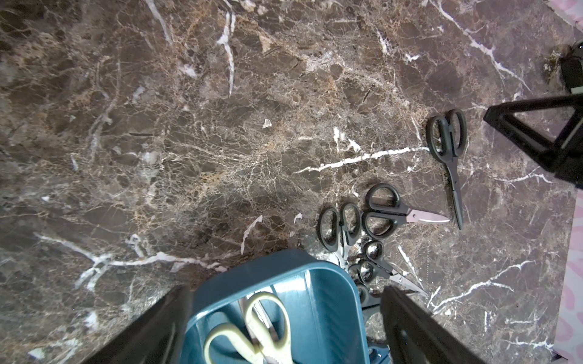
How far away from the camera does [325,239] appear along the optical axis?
0.808 feet

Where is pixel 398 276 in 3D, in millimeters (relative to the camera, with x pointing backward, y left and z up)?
(-286, -160, -125)

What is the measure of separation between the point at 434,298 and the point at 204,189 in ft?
1.230

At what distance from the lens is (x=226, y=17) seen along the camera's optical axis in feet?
0.631

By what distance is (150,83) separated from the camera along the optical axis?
17.6cm

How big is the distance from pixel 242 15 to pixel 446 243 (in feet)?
1.315

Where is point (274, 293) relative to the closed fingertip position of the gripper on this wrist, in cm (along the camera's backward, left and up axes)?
(-12.7, 1.2, -6.3)

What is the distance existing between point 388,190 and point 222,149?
0.717 feet

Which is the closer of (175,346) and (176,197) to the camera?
(175,346)

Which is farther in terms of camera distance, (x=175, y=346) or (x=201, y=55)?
(x=201, y=55)

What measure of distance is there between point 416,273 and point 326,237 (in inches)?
6.64

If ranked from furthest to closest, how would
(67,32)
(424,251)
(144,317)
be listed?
(424,251)
(67,32)
(144,317)

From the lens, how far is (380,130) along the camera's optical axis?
26.3cm

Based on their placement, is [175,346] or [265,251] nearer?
[175,346]

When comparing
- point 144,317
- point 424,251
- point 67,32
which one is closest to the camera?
point 144,317

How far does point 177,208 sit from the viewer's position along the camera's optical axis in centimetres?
18.9

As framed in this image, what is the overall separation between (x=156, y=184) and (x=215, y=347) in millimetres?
162

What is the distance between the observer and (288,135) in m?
0.221

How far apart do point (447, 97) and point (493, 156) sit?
14.7 cm

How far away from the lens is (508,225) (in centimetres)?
37.7

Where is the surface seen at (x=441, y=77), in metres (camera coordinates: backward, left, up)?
(-0.294, -0.226, 0.140)

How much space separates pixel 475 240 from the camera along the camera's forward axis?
0.347 metres

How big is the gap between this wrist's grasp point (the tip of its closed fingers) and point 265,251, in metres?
0.128

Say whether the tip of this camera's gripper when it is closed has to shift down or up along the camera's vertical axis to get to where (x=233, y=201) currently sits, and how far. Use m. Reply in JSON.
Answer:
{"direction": "up", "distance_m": 0.032}

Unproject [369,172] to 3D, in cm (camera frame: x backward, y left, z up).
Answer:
(-26.2, -10.8, 1.1)

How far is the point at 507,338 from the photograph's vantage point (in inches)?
15.82

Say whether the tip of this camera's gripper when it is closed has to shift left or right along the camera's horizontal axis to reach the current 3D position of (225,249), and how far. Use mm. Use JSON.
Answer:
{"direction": "left", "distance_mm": 60}
